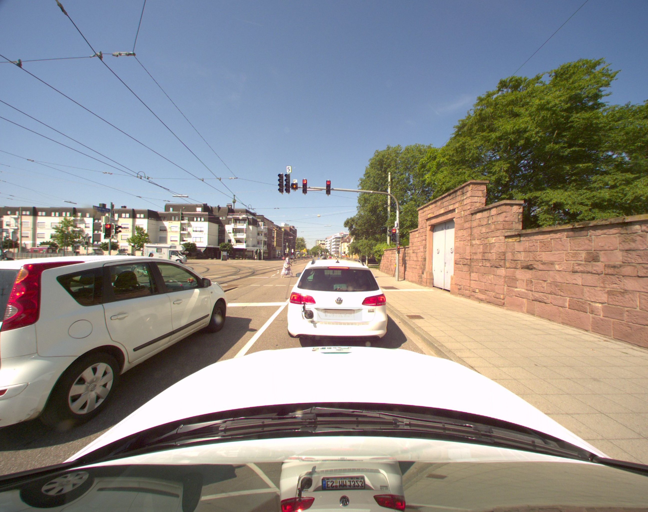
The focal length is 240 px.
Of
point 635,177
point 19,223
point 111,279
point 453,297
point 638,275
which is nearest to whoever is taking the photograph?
point 111,279

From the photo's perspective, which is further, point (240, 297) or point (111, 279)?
point (240, 297)

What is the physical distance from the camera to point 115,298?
2.61m

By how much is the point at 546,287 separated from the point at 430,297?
3336 millimetres

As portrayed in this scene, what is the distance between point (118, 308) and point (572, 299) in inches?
285

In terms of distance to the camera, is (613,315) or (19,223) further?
(19,223)

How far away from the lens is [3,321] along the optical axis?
1.88 meters

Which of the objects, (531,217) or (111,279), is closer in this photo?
(111,279)

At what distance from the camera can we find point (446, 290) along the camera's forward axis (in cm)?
1027

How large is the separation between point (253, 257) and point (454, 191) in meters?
69.6

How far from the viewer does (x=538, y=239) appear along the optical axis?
5446 mm

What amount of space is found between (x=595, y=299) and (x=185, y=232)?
74.0m

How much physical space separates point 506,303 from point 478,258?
65.5 inches

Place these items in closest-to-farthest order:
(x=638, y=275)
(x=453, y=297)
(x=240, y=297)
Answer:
(x=638, y=275) < (x=453, y=297) < (x=240, y=297)

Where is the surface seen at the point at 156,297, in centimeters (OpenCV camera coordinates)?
(-225, 56, 318)

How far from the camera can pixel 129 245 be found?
174 feet

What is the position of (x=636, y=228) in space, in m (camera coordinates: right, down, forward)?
(4.68, -0.39, 3.68)

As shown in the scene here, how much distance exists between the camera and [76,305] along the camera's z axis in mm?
2247

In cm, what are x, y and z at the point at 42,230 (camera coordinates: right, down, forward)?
(-7311, -603, 6195)

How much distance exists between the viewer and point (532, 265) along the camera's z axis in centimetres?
557

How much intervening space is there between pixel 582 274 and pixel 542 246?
100cm

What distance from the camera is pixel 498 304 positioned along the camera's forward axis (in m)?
6.60

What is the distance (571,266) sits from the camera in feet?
15.3
